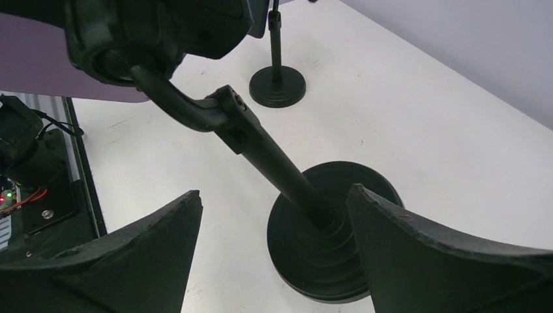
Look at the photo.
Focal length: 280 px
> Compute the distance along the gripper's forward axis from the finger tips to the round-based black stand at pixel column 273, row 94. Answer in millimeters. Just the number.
353
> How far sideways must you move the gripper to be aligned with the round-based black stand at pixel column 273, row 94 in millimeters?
5 left
